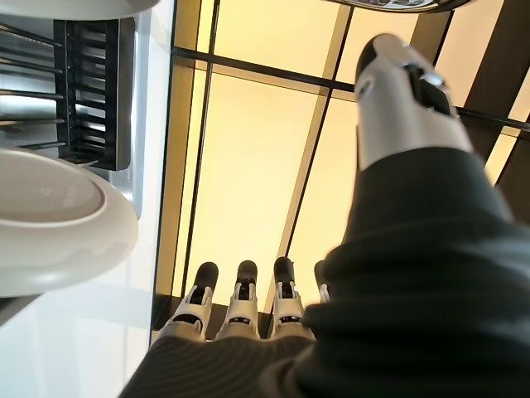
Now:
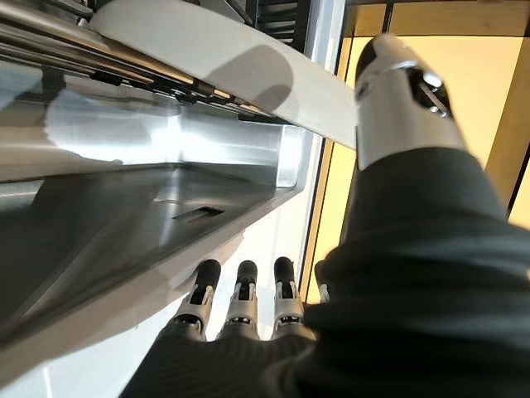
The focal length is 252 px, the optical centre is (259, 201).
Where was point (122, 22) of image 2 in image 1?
out of view
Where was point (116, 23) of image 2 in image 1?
out of view
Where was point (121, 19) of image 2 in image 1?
out of view
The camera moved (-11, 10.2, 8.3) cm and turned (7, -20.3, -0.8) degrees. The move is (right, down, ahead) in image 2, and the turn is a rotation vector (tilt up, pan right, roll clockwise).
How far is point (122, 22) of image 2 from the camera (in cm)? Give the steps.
In image 1: out of view, so can't triangulate
Depth ≈ 10.0 cm
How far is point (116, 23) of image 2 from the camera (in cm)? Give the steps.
In image 1: out of view, so can't triangulate
Depth ≈ 10.1 cm
